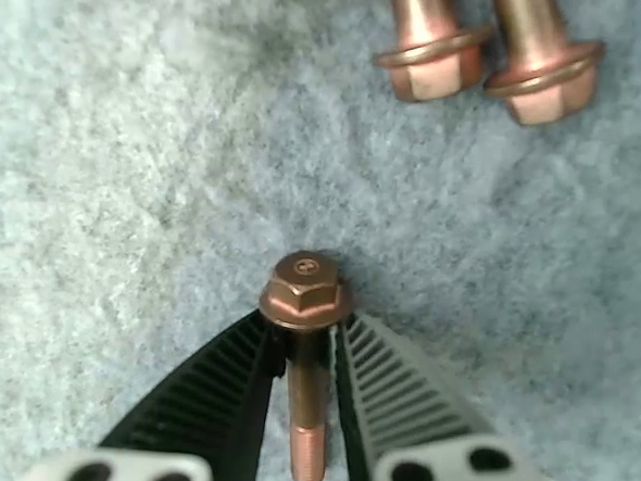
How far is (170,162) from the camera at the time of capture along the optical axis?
0.101m

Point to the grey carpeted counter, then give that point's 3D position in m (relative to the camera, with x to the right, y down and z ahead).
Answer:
[120, 141], at (-0.040, -0.020, 0.098)

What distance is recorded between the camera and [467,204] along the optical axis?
0.107 metres

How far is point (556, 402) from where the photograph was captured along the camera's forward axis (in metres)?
0.134

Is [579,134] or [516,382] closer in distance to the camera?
[579,134]

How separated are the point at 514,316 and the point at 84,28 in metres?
0.112

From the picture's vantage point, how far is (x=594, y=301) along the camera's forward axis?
120 mm

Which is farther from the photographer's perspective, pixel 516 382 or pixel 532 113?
pixel 516 382

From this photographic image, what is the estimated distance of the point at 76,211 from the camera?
105 millimetres

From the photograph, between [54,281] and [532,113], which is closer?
[532,113]

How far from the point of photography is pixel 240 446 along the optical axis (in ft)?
0.287

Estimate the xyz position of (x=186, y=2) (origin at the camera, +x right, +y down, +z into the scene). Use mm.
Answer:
(-24, -42, 87)

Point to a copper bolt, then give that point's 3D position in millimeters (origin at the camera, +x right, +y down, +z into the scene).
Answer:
(305, 295), at (-3, 11, 101)

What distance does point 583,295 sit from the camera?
0.119 meters

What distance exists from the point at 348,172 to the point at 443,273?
34 millimetres

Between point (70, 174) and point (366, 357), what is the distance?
0.236 ft

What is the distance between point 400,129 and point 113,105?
0.185 ft

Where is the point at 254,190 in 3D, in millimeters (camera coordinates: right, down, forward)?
(-14, -11, 104)

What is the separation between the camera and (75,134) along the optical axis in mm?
98
